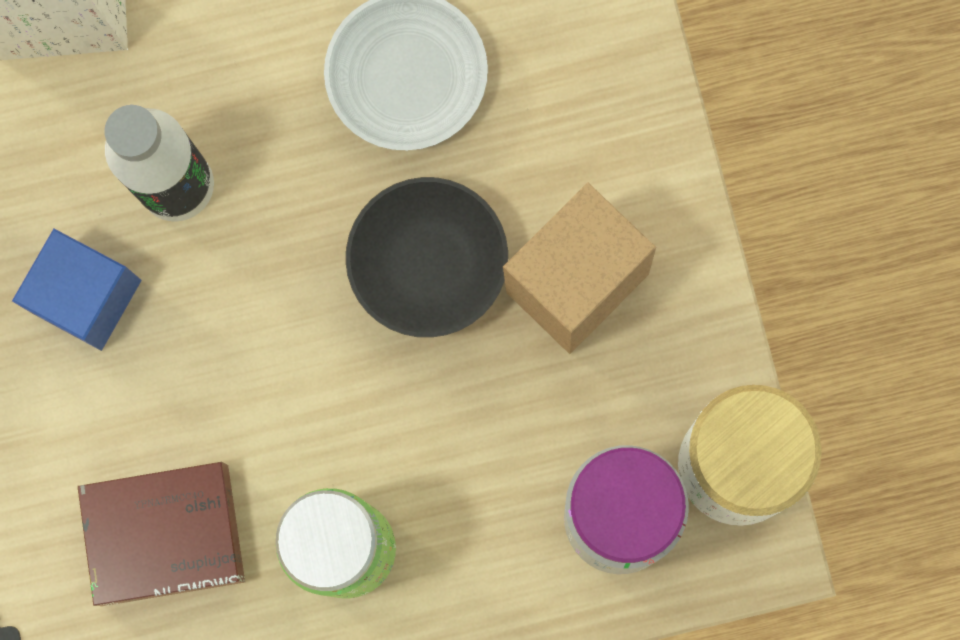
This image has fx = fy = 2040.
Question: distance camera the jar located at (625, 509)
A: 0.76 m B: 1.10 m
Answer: B: 1.10 m

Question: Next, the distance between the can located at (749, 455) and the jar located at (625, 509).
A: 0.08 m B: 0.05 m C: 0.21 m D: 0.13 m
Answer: A: 0.08 m

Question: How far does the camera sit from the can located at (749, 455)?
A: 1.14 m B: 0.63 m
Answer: A: 1.14 m

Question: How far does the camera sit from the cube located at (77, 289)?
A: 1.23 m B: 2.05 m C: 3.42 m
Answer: A: 1.23 m

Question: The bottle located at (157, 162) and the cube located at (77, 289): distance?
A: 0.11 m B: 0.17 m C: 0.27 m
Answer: A: 0.11 m

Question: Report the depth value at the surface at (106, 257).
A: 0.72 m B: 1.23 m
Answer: B: 1.23 m

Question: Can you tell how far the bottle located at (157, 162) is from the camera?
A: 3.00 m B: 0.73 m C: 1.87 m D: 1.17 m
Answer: D: 1.17 m

